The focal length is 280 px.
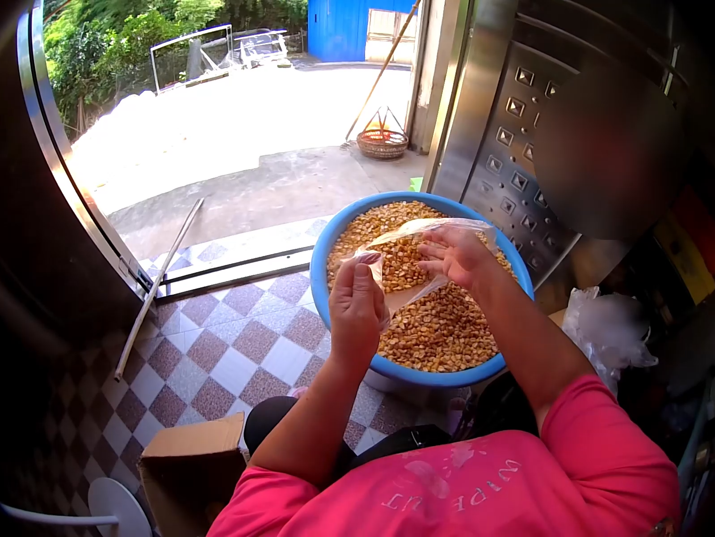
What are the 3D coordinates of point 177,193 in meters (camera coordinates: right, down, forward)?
(-1.434, -0.608, 1.795)

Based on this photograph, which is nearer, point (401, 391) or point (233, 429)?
point (233, 429)

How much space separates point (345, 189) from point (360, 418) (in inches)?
56.88

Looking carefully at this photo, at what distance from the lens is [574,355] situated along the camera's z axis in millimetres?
250

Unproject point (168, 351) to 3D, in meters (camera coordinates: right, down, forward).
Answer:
(-0.723, 0.314, 0.835)

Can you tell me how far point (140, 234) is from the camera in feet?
4.944

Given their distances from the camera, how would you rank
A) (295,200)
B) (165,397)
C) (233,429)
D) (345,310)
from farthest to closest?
(295,200) → (165,397) → (233,429) → (345,310)

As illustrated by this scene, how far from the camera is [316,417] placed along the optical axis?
0.942 ft

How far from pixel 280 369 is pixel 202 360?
11.76 inches

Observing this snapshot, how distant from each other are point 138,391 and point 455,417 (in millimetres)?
1147

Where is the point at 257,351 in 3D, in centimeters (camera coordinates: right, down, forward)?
(-34.9, 28.9, 88.9)

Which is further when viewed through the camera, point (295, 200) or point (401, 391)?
point (295, 200)

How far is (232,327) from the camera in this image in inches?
36.73

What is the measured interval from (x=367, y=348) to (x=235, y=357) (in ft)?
2.420

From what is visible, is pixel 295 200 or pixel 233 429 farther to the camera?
pixel 295 200

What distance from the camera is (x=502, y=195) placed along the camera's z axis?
0.740 meters

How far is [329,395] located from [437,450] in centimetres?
15.1

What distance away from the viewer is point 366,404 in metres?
0.818

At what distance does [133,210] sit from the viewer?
167.2 cm

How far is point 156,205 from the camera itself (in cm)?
167.1

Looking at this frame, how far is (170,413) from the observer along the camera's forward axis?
2.241 ft

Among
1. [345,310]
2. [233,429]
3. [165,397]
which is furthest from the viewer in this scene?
[165,397]

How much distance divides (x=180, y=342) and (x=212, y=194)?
126.3cm
